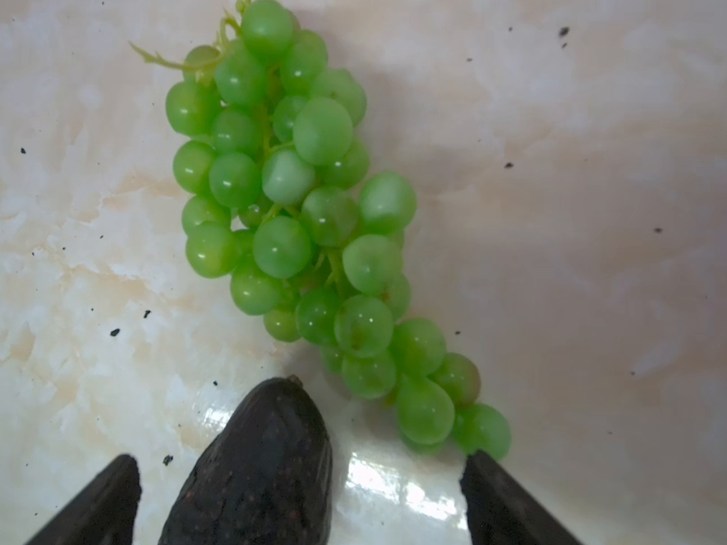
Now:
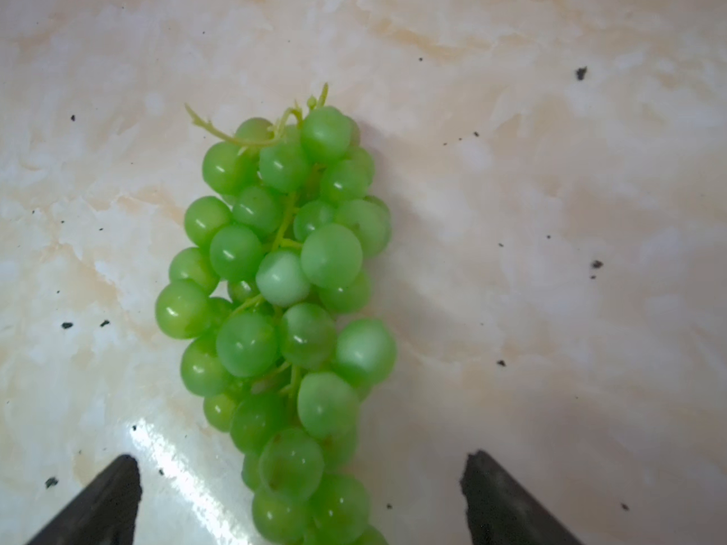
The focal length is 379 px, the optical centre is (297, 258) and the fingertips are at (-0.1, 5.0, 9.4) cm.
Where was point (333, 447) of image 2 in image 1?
[392, 298]
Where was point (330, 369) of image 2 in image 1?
[361, 233]
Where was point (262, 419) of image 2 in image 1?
[322, 309]
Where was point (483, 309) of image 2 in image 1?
[475, 126]
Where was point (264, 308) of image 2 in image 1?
[282, 213]
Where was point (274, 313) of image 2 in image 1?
[292, 214]
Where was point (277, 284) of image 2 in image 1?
[283, 184]
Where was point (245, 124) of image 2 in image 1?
[191, 54]
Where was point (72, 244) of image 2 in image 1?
[83, 263]
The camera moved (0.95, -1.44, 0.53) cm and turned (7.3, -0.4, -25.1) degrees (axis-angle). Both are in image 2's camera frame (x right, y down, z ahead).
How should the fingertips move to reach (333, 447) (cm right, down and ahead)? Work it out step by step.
Same point in image 1: (392, 298)
Lens distortion: small, but non-square pixels can throw off triangulation
Depth by eye ~ 11.5 cm
Right of the camera ~ 1.1 cm
Down from the camera ~ 5.4 cm
Offset = (right, down, depth) - fingertips = (1.1, 5.4, 11.5) - (-0.1, 5.0, 9.4) = (1.2, 0.4, 2.1) cm
Would the fingertips close on that exact spot? no
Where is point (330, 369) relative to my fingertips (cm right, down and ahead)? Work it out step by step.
Same point in image 1: (361, 233)
Lens distortion: small, but non-square pixels can throw off triangulation
Depth by eye ~ 11.3 cm
Right of the camera ~ 1.0 cm
Down from the camera ~ 3.1 cm
Offset = (right, down, depth) - fingertips = (1.0, 3.1, 11.3) - (-0.1, 5.0, 9.4) = (1.1, -1.9, 1.9) cm
Would the fingertips close on that exact spot? no
